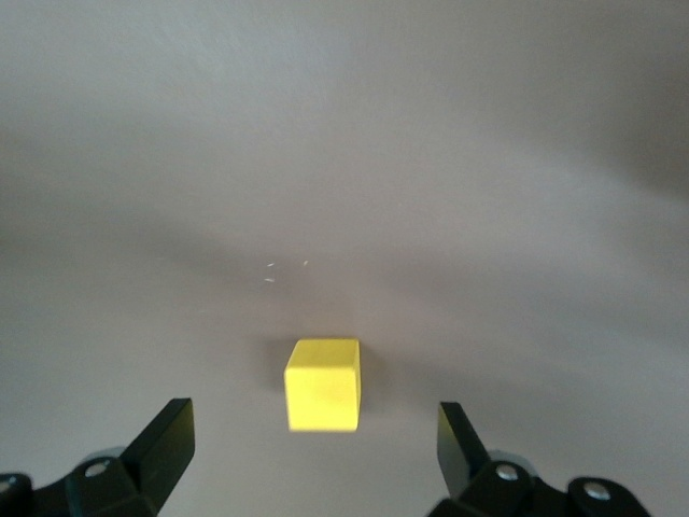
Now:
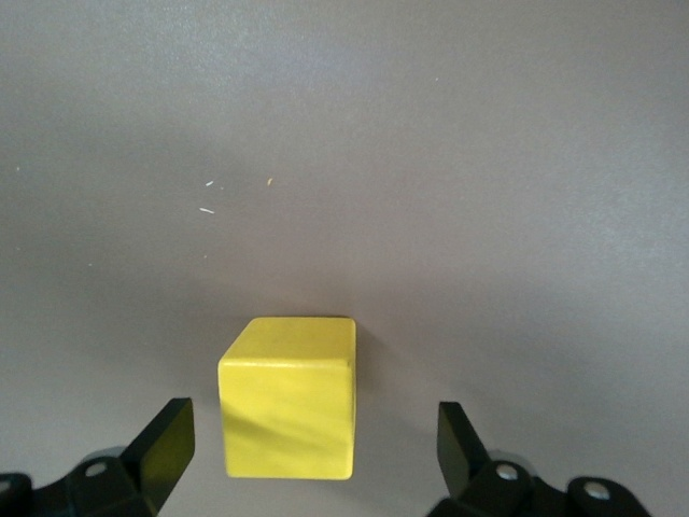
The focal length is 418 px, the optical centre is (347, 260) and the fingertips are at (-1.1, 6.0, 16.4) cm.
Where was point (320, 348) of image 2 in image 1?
[338, 358]
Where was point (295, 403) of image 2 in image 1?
[325, 390]
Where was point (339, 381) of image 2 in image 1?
[349, 378]
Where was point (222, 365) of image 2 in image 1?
[286, 372]
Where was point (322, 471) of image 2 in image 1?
[341, 426]
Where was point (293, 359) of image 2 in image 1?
[323, 366]
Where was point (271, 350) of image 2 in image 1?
[311, 361]
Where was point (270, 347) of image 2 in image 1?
[310, 359]
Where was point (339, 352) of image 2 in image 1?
[349, 361]
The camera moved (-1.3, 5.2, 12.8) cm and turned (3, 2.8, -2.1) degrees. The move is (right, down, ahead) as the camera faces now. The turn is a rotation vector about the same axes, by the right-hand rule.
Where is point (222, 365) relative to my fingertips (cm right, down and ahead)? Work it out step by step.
In image 1: (286, 372)
Lens distortion: small
Without the rotation = (286, 372) rotated by (-3, -2.8, 2.1) degrees = (259, 394)
Parallax in x = 259 - 222 = 37 px
Pixels from centre = 259 - 347 = -88 px
Depth = (focal length * move right - pixels from centre * move ahead) / parallax = (418 * (-1.3) - (-88) * 12.8) / 37 = (-543.4 - (-1126.4)) / 37 = 583 / 37 = 15.8 cm
Right of the camera = (x - centre x) * depth / focal length = (222 - 347) * 15.8 / 418 = -4.7 cm
Down from the camera = (y - centre y) * depth / focal length = (365 - 260) * 15.8 / 418 = 4.0 cm
Offset = (right, down, depth) - fingertips = (-4.7, 4.0, 15.8) - (-1.1, 6.0, 16.4) = (-3.6, -2.0, -0.6) cm
If I closed now, would that point be between the fingertips? no
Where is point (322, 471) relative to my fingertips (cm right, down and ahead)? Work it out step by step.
In image 1: (341, 426)
Lens distortion: small
Without the rotation = (341, 426) rotated by (-3, -2.8, 2.1) degrees = (314, 452)
Parallax in y = 452 - 471 = -19 px
Pixels from centre = 452 - 260 = 192 px
Depth = (focal length * move down - pixels from centre * move ahead) / parallax = (418 * 5.2 - 192 * 12.8) / (-19) = (2173.6 - 2457.6) / (-19) = -284 / (-19) = 14.9 cm
Right of the camera = (x - centre x) * depth / focal length = (322 - 347) * 14.9 / 418 = -0.9 cm
Down from the camera = (y - centre y) * depth / focal length = (471 - 260) * 14.9 / 418 = 7.5 cm
Offset = (right, down, depth) - fingertips = (-0.9, 7.5, 14.9) - (-1.1, 6.0, 16.4) = (0.2, 1.5, -1.5) cm
If I closed now, would that point be between the fingertips? maybe
